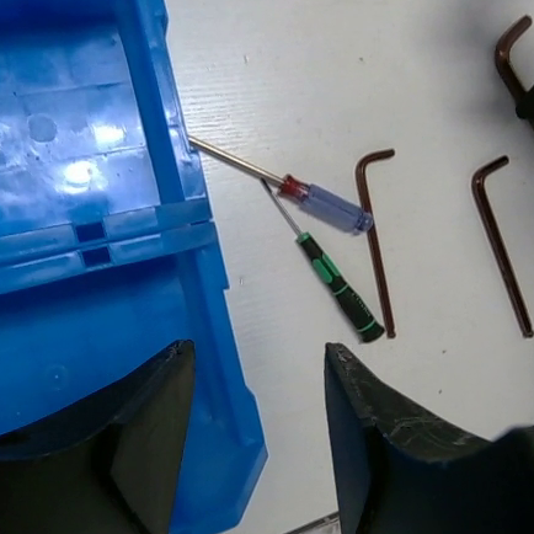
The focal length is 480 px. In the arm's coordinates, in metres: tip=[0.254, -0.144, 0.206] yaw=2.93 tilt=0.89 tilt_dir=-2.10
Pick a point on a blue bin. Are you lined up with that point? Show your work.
Blue bin: pixel (39, 282)
Where the gripper would land if it went straight down: (167, 308)
Offset right in the picture ≈ -0.068 m
Offset up in the picture ≈ 0.021 m
Picture right, in the arm's axes = (cos(yaw), sin(yaw)) = (cos(2.93), sin(2.93)) = (-0.978, 0.210)
Picture up, in the arm's axes = (-sin(yaw), cos(yaw)) = (-0.210, -0.978)
Move = offset right × picture right + offset up × picture up = -0.068 × (-0.978, 0.210) + 0.021 × (-0.210, -0.978) = (0.062, -0.035) m
Target = tip + move = (0.254, -0.144) + (0.062, -0.035) = (0.316, -0.179) m
Distance to move = √(0.062² + (-0.035)²) = 0.071 m
Lined up (within 0.02 m)? 0.071 ≥ 0.02, so no
